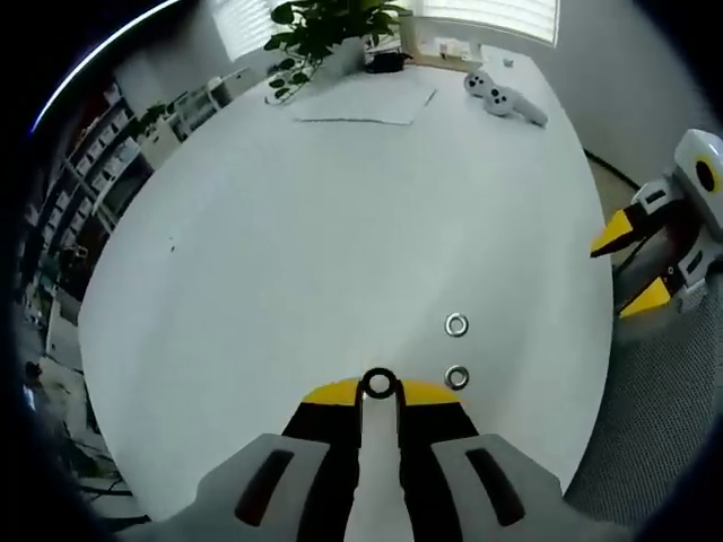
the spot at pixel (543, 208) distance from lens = 224 mm
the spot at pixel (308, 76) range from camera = 448 mm
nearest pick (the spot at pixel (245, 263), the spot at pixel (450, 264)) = the spot at pixel (450, 264)
